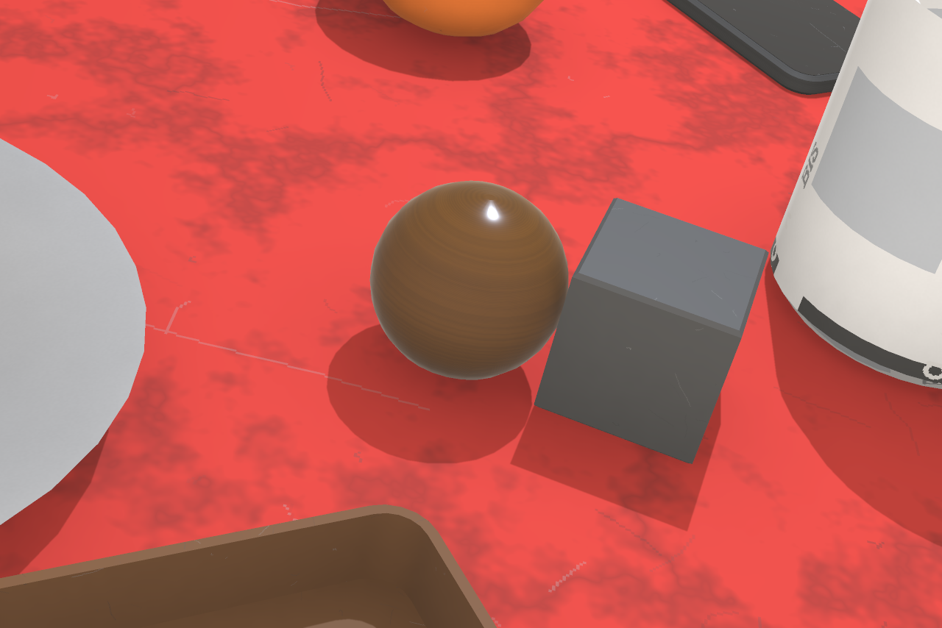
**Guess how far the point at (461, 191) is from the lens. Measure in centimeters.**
37.0 cm

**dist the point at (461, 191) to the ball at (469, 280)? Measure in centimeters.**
2.5 cm

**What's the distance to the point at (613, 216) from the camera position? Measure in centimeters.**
38.8 cm

